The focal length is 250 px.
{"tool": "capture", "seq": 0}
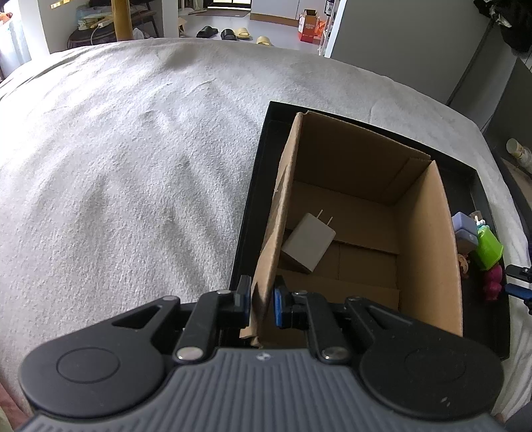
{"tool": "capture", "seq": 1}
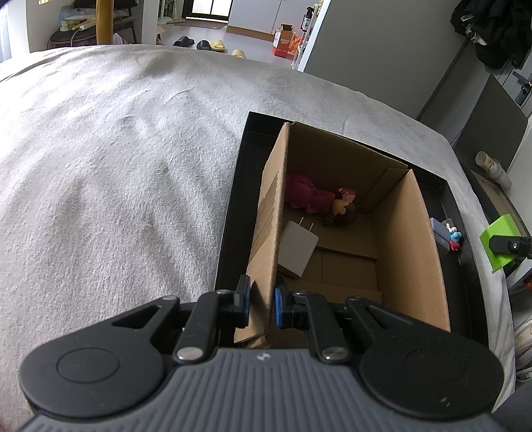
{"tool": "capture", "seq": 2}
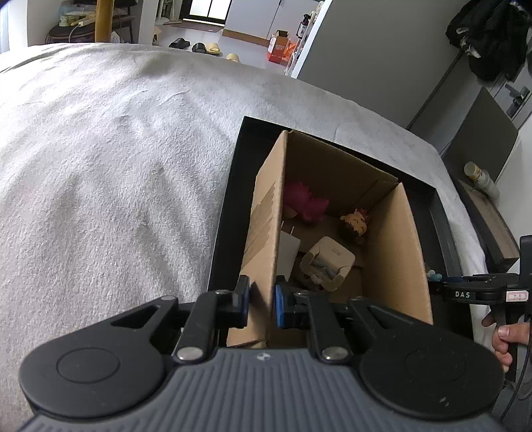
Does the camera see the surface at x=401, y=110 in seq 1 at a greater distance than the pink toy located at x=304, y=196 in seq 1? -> Yes.
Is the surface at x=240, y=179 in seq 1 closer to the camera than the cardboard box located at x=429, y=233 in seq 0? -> No.
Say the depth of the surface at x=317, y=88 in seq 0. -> Approximately 46 cm.
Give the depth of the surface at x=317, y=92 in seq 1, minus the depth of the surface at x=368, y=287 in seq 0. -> 32 cm.
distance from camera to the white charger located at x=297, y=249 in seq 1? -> Approximately 24 cm.
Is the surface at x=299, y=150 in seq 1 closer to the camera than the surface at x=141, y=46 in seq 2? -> Yes.
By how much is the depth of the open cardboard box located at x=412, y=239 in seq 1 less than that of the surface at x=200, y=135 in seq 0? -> 12 cm.
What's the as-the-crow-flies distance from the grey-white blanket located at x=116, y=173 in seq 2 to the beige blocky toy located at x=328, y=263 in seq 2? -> Approximately 27 cm.
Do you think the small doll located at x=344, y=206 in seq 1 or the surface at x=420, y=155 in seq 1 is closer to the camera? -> The small doll located at x=344, y=206 in seq 1.
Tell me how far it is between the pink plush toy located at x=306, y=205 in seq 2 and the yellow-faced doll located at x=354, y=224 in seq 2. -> Approximately 7 cm.
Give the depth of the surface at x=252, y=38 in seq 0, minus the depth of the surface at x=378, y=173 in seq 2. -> 141 cm.
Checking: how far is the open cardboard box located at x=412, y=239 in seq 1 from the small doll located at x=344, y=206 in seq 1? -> Approximately 9 cm.
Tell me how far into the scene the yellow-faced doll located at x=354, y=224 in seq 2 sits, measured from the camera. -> Approximately 28 cm.
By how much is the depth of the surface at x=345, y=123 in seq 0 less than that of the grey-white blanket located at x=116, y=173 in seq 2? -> 7 cm.
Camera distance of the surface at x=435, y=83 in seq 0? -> Approximately 120 cm.
